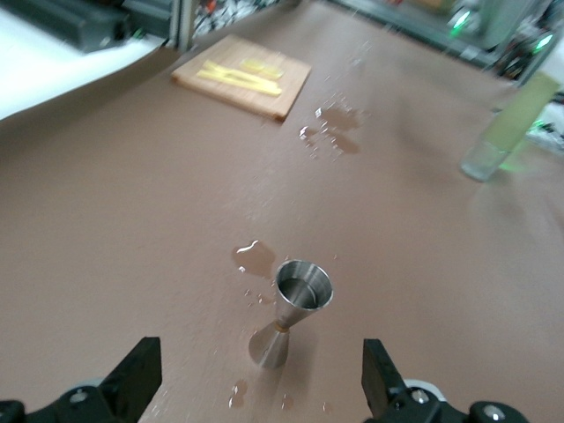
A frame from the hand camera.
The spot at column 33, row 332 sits 293 mm from the camera.
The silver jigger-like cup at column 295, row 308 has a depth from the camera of 277 mm.
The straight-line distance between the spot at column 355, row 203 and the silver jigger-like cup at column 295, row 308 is 322 mm.
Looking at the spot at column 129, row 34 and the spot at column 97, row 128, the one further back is the spot at column 129, row 34.
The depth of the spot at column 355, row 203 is 565 mm.
